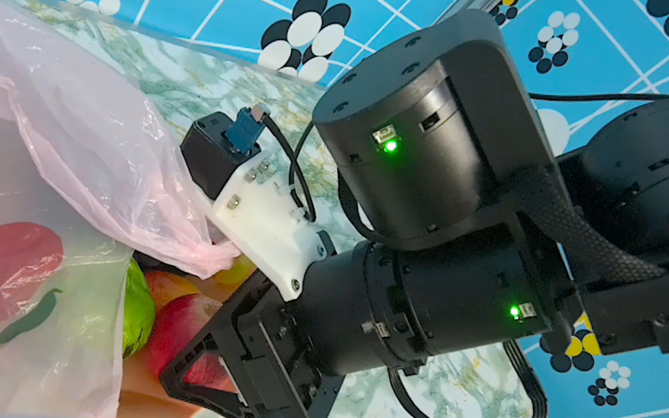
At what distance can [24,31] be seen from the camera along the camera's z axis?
0.671 ft

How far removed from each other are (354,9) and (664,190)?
0.67 meters

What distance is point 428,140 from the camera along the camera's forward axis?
18.0 cm

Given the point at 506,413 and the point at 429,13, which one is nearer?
the point at 506,413

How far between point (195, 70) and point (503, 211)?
497mm

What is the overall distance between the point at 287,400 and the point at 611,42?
75.4cm

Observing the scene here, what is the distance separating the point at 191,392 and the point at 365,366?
0.323 ft

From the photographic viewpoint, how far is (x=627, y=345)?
0.19m

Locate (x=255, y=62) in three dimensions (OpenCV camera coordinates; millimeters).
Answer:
(-122, -201, 766)

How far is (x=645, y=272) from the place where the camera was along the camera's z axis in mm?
173

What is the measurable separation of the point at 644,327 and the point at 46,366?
0.789 feet

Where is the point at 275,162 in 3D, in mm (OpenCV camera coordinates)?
(-32, -22, 263)

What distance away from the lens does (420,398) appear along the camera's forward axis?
572 millimetres

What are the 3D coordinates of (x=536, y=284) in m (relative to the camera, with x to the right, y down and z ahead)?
(0.072, 0.027, 0.202)

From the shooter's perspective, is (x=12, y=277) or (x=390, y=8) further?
(x=390, y=8)

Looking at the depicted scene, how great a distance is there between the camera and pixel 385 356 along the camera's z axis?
8.94 inches

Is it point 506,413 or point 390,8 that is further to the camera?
point 390,8

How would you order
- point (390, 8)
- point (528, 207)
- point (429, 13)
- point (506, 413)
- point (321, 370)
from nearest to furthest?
point (528, 207) → point (321, 370) → point (506, 413) → point (390, 8) → point (429, 13)

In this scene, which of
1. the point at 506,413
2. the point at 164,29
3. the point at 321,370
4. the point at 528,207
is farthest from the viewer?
the point at 506,413

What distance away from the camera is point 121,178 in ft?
0.72

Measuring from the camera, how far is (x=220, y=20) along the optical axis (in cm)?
67.1

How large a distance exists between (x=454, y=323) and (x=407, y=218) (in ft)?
0.16

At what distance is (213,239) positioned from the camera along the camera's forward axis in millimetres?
256
